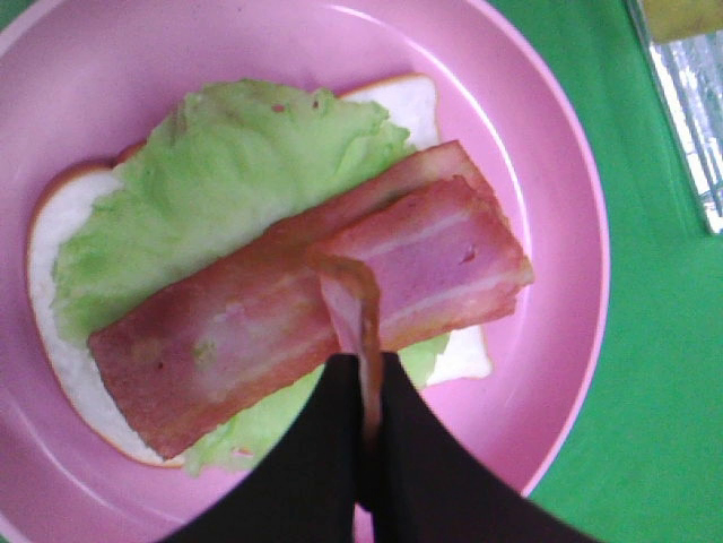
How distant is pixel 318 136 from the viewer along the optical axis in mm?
164

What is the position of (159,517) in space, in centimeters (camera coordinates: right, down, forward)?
(-6.1, 8.2, 17.1)

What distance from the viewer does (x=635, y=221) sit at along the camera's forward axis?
24.2 cm

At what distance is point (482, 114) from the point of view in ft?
0.652

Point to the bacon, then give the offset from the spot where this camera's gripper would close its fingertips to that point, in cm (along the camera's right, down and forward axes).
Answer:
[284, 329], offset (-2.2, -0.8, 3.9)

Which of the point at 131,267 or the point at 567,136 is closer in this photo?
the point at 131,267

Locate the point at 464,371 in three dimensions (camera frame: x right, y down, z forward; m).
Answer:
(0.036, 0.043, 0.193)

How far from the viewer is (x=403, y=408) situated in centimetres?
9.2

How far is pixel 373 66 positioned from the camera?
0.183 meters

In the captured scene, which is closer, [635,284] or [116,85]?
[116,85]

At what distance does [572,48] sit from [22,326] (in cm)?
21.5

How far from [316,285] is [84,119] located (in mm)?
79

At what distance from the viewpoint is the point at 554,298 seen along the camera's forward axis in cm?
21.1

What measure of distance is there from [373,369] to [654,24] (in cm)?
20.0

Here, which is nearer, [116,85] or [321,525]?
[321,525]

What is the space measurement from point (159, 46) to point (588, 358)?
17.4cm

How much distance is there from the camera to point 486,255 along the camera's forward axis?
0.574ft

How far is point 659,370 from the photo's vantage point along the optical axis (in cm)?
25.5
